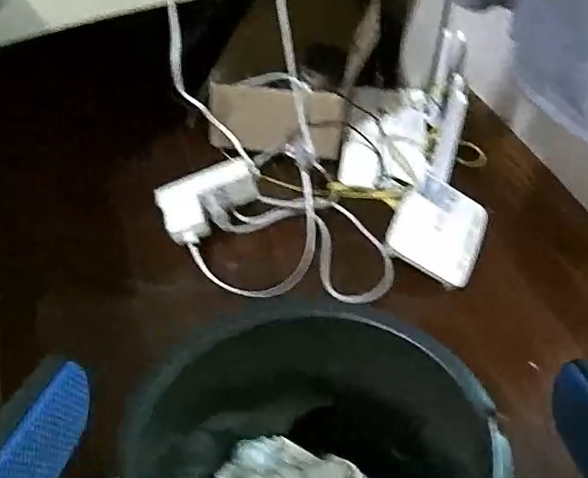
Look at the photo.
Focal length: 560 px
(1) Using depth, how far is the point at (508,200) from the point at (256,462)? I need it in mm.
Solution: That's roughly 535 mm.
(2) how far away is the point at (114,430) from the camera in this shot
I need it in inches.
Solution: Estimated at 22.4 in.
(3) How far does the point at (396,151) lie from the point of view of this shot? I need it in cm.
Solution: Roughly 81.8 cm from the viewpoint.
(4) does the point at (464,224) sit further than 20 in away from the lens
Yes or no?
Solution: yes
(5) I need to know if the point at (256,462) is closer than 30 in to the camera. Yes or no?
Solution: yes
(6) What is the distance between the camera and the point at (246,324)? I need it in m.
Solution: That's 0.387 m.
